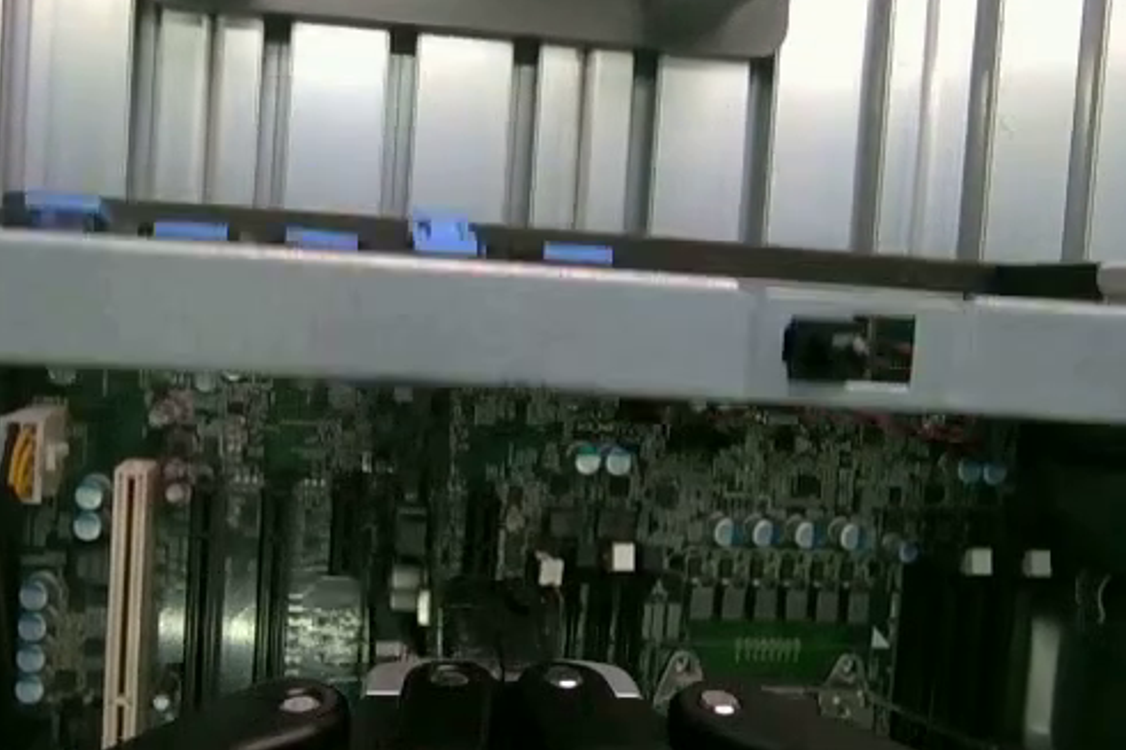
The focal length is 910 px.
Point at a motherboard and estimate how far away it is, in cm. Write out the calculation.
Location: (345, 526)
Edges: (21, 565), (982, 565)
Size in pixels = 982 - 21 = 961 px
Actual size: about 28.9 cm
Distance from the camera = focal length * actual size / size in pixels = 910 * 28.9 / 961 = 27.4 cm
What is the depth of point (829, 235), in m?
0.305
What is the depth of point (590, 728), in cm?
9.6
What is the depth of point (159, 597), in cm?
26.8
